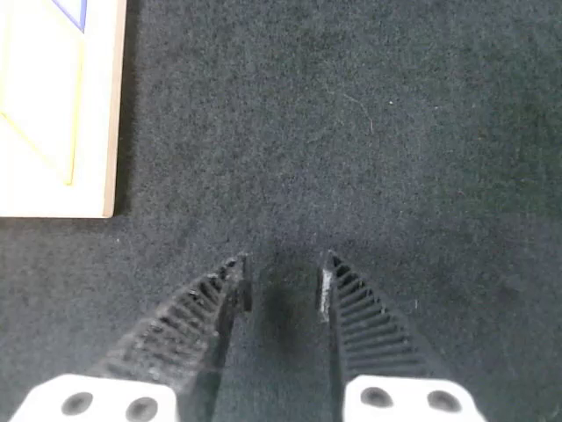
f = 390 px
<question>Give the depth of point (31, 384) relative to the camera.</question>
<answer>Around 13.9 centimetres.</answer>
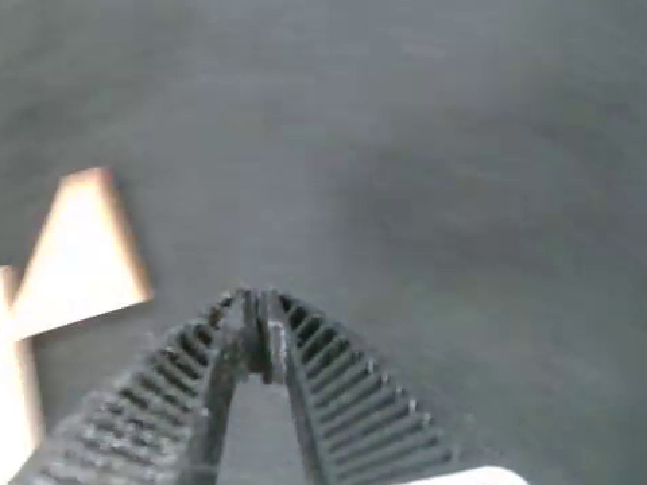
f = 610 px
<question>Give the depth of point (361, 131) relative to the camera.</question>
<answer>Around 15.4 centimetres.</answer>
